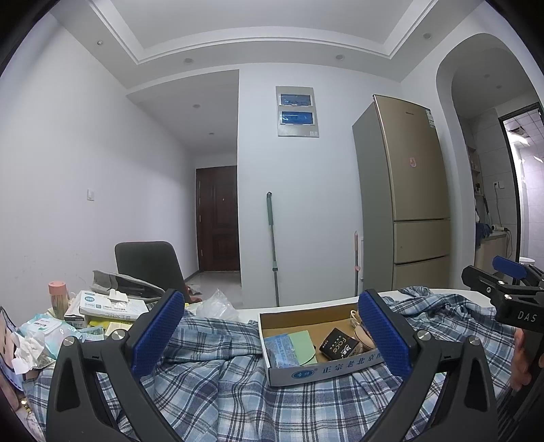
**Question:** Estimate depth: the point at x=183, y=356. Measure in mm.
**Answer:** Somewhere near 268 millimeters.

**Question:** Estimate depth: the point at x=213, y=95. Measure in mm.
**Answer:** Somewhere near 1934 millimeters.

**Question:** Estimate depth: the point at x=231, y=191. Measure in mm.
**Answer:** Somewhere near 4089 millimeters.

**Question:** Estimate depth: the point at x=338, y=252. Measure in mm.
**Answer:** Somewhere near 1521 millimeters.

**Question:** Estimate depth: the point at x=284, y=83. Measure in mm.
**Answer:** Somewhere near 1498 millimeters.

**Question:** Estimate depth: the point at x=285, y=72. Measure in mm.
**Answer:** Somewhere near 1496 millimeters.

